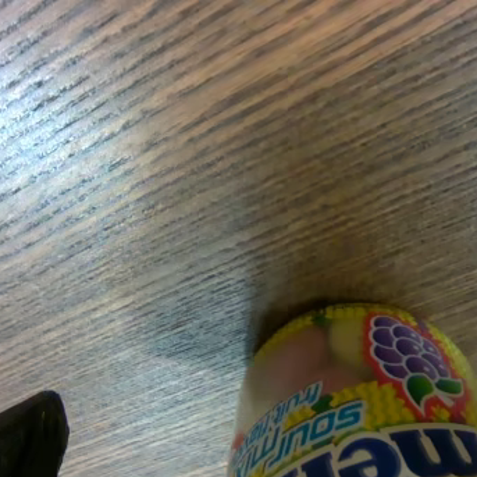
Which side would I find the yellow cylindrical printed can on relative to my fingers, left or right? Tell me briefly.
I'd say right.
